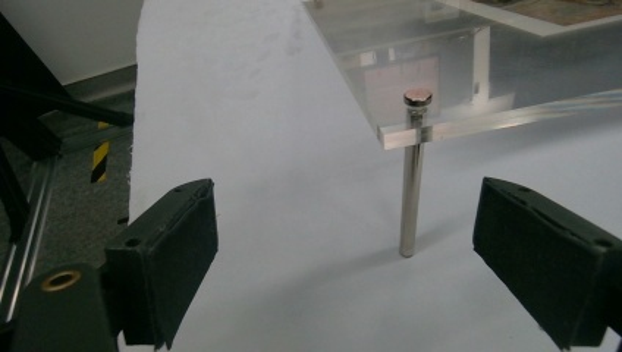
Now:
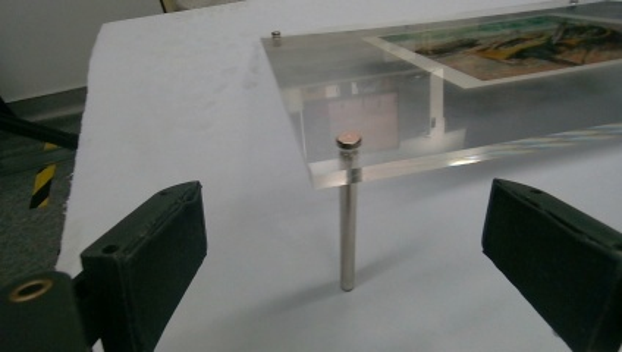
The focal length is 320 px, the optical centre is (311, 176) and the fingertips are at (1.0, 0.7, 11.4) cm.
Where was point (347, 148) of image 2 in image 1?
[416, 105]
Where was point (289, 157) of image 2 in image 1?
[339, 123]
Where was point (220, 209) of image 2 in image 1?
[273, 176]
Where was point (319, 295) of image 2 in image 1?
[377, 261]
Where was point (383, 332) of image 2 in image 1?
[446, 298]
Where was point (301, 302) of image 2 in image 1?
[359, 268]
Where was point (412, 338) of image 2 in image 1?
[478, 305]
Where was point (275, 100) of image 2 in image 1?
[323, 64]
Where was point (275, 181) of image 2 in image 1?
[326, 147]
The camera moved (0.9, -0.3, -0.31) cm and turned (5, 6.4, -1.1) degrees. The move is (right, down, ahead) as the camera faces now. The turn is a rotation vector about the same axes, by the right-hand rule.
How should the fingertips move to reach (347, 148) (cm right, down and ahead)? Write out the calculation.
Match in image 1: (416, 105)
Lens distortion: small
Without the rotation = (416, 105) rotated by (-5, -6.4, 1.1) degrees = (377, 137)
Parallax in x = 377 - 347 = 30 px
Pixels from centre = 377 - 311 = 66 px
Depth = (focal length × move right - pixels from centre × move ahead) / parallax = (320 × 0.9 - 66 × (-0.31)) / 30 = (288 - (-20.46)) / 30 = 308.46 / 30 = 10.3 cm
Right of the camera = (x - centre x) × depth / focal length = (347 - 311) × 10.3 / 320 = 1.2 cm
Down from the camera = (y - centre y) × depth / focal length = (148 - 176) × 10.3 / 320 = -0.9 cm
From the fingertips = (right, down, depth) - fingertips = (1.2, -0.9, 10.3) - (1.0, 0.7, 11.4) = (0.2, -1.6, -1.1) cm
Would the fingertips close on that exact spot? no
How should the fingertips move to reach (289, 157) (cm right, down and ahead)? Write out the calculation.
Match in image 1: (339, 123)
Lens distortion: small
Without the rotation = (339, 123) rotated by (-5, -6.4, 1.1) degrees = (304, 152)
Parallax in x = 304 - 289 = 15 px
Pixels from centre = 304 - 311 = -7 px
Depth = (focal length × move right - pixels from centre × move ahead) / parallax = (320 × 0.9 - (-7) × (-0.31)) / 15 = (288 - 2.17) / 15 = 285.83 / 15 = 19.1 cm
Right of the camera = (x - centre x) × depth / focal length = (289 - 311) × 19.1 / 320 = -1.3 cm
Down from the camera = (y - centre y) × depth / focal length = (157 - 176) × 19.1 / 320 = -1.1 cm
From the fingertips = (right, down, depth) - fingertips = (-1.3, -1.1, 19.1) - (1.0, 0.7, 11.4) = (-2.3, -1.8, 7.7) cm
Would the fingertips close on that exact spot? no
